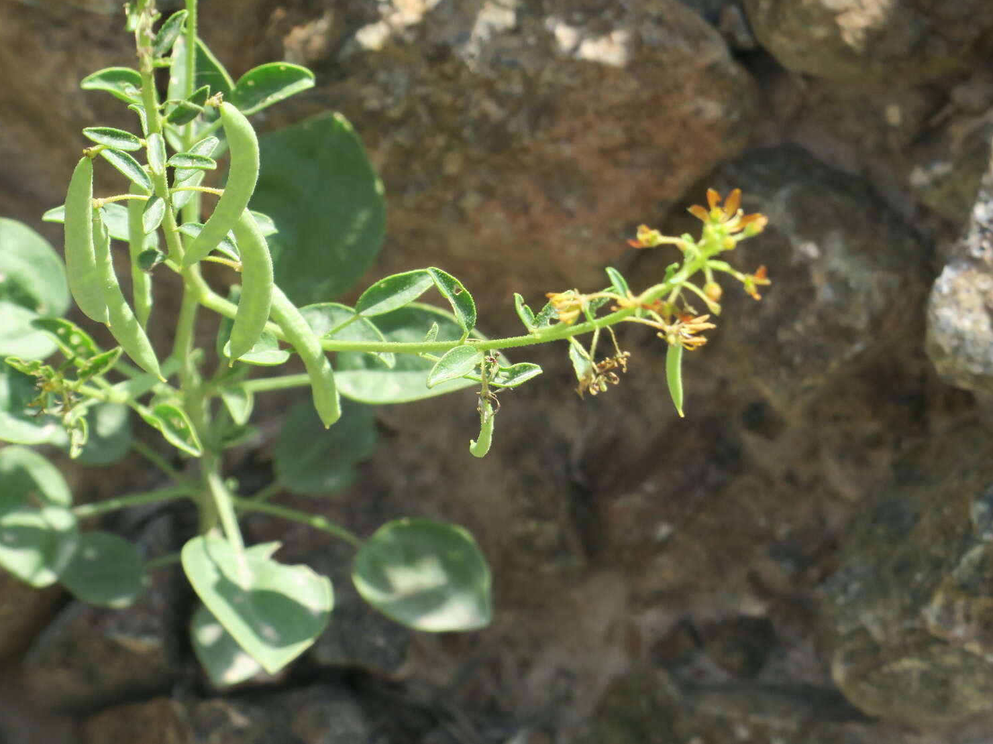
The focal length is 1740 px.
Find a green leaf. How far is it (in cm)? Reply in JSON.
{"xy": [320, 208], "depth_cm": 44.3}
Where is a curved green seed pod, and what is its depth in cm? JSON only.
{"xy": [122, 309], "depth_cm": 35.6}
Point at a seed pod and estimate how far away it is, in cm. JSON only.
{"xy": [82, 244], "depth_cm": 34.5}
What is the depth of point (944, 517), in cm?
42.6
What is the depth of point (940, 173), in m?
0.431
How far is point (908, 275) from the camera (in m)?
0.436
